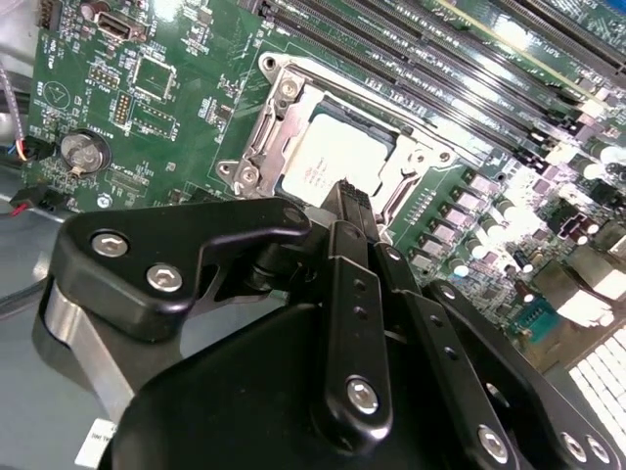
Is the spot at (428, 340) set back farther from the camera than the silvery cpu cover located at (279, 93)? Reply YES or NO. NO
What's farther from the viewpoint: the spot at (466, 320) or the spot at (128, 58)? The spot at (128, 58)
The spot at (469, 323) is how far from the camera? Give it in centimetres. Approx. 10.9 centimeters
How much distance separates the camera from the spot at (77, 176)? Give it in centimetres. Approx. 19.4 centimeters
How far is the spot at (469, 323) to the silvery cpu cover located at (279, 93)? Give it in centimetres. Approx. 12.4 centimeters
